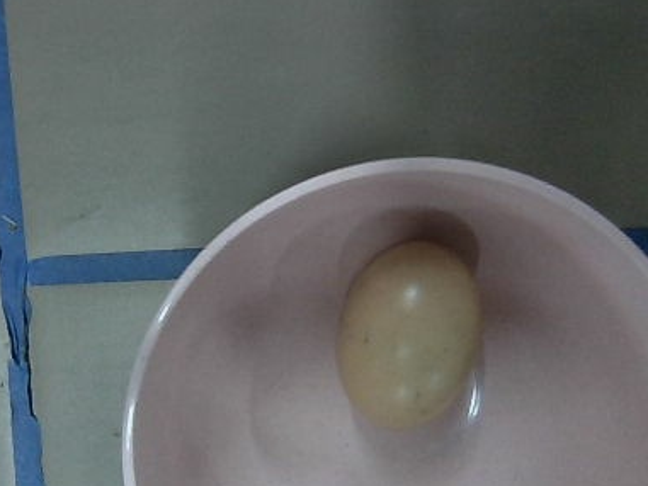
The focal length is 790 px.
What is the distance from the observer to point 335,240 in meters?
0.244

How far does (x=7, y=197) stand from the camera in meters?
0.255

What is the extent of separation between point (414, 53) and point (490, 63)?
25 mm

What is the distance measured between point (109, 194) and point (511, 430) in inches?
5.96

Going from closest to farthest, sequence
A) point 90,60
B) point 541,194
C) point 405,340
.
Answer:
point 541,194 → point 405,340 → point 90,60

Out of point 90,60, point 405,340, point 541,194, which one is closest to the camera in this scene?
point 541,194

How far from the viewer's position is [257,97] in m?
0.257

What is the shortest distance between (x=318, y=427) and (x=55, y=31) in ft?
0.510

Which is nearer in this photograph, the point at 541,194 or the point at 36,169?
the point at 541,194

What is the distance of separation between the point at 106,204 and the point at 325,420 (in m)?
0.102

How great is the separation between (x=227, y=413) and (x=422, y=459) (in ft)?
0.221

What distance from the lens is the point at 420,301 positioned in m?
0.229

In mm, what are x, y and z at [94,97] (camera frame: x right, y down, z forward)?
(-75, -48, 254)

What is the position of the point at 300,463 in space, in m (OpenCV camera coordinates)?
(-0.008, 0.073, 0.257)

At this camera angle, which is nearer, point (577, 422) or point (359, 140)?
point (577, 422)

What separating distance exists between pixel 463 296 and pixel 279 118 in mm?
83

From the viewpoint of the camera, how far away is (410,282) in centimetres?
23.1

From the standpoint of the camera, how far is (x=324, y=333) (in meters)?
0.257

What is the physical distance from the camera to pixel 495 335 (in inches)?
10.10

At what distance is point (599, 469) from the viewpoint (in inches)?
9.04

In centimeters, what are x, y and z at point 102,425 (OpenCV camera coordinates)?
(-7.5, 6.2, 26.3)

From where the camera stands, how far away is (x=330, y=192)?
0.204m

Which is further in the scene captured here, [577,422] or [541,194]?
[577,422]
